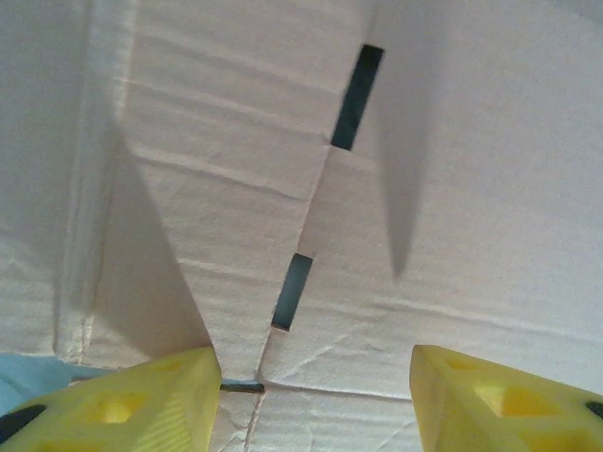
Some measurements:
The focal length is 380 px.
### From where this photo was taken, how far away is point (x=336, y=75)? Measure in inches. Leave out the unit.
3.1

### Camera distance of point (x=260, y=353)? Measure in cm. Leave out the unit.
9.3

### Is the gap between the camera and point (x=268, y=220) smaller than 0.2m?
yes

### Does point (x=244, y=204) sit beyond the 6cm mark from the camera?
yes

